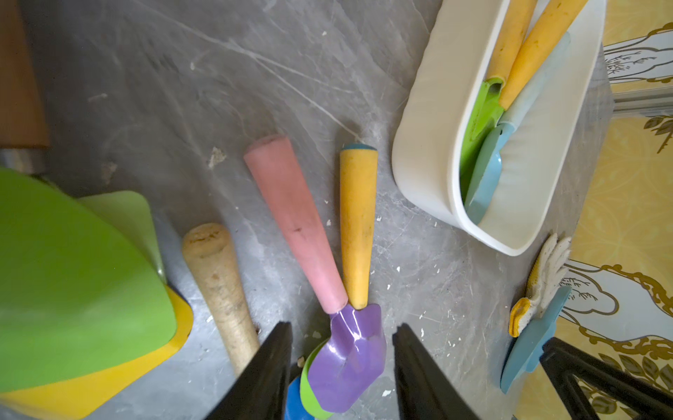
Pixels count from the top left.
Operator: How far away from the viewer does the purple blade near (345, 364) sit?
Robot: 15.6 centimeters
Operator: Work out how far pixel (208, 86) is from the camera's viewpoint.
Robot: 11.8 centimeters
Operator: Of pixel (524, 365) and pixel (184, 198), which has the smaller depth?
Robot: Pixel (184, 198)
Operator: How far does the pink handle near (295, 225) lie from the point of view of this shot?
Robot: 12.5 centimeters
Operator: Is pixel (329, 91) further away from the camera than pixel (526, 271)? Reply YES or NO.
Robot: NO
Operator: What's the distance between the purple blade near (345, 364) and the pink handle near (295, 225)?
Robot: 9.9 centimeters
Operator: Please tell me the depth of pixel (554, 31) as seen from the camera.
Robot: 19.4 centimeters
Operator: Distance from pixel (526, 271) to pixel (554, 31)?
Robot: 34.8 centimeters
